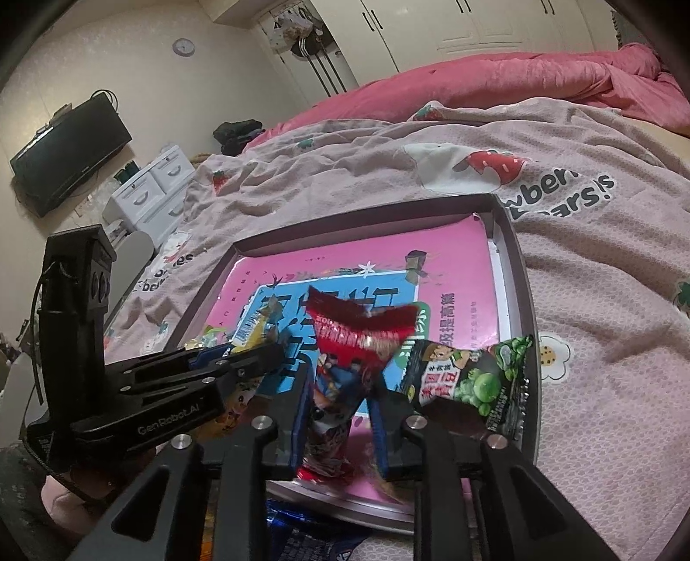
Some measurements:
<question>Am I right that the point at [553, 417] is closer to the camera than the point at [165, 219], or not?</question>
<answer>yes</answer>
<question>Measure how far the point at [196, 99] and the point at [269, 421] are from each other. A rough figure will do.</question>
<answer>250 cm</answer>
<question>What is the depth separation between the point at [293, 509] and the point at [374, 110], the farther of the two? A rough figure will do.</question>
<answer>41 cm</answer>
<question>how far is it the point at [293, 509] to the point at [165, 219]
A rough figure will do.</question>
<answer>153 cm</answer>
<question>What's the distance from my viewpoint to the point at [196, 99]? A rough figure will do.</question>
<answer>160 cm</answer>
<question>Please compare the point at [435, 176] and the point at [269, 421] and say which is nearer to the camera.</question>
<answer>the point at [269, 421]</answer>
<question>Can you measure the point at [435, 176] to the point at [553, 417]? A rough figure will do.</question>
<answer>26 cm</answer>
